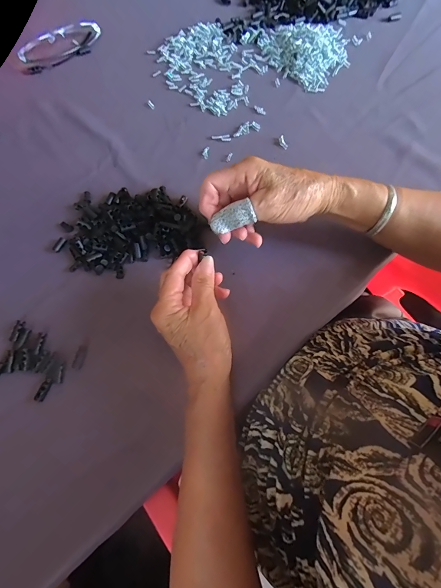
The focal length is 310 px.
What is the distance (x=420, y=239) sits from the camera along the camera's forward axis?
32.2 centimetres

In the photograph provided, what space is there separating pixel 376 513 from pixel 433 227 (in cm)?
26.3

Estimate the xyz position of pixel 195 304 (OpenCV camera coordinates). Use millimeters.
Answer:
(-23, 9, 286)

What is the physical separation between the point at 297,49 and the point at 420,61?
0.187 meters

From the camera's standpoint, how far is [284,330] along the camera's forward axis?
36.2 centimetres

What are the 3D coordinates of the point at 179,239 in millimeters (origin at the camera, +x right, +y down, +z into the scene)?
(-48, -64, 368)

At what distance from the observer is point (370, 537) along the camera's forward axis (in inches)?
6.86

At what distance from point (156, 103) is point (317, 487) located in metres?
0.517

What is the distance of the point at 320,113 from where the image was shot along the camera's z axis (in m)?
0.442

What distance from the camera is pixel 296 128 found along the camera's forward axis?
1.430ft

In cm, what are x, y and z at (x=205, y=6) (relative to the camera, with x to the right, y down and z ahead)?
(-2.5, -50.1, 54.3)

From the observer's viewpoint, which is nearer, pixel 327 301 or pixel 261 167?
pixel 261 167

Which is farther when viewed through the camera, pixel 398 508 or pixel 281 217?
pixel 281 217

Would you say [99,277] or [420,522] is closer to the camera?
[420,522]

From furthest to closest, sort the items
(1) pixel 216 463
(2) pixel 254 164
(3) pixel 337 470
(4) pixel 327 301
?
(4) pixel 327 301, (2) pixel 254 164, (1) pixel 216 463, (3) pixel 337 470

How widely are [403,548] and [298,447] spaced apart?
13.0 centimetres

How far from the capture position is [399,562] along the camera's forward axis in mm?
157

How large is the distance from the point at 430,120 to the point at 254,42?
0.970ft

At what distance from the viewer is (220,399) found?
10.82 inches

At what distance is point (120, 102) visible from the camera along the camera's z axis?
18.18 inches

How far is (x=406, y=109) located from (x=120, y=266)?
447mm

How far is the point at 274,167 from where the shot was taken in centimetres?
29.4

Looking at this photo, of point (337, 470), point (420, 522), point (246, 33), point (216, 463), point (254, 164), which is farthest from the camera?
point (246, 33)
